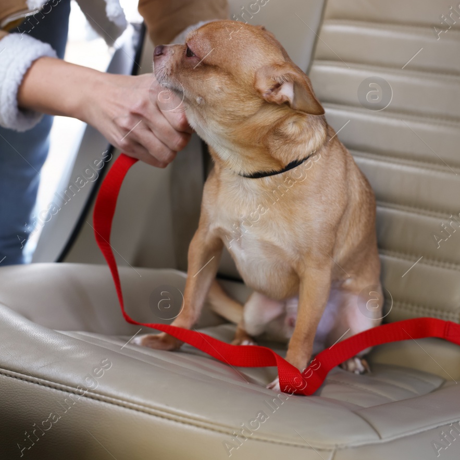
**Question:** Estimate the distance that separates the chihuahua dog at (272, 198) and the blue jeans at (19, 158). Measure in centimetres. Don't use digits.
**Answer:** thirty-four centimetres

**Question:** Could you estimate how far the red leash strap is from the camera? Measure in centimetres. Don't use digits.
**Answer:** sixty-seven centimetres

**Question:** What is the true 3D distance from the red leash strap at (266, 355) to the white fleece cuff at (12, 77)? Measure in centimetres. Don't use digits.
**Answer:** thirty-five centimetres

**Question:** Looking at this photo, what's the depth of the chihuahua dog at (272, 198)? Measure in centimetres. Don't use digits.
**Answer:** seventy-one centimetres

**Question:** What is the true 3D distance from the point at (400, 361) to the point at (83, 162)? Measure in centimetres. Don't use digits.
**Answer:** forty-five centimetres

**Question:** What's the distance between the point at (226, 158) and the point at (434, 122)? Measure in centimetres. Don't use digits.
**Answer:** twenty-four centimetres

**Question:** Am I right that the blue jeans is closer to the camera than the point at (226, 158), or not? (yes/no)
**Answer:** no

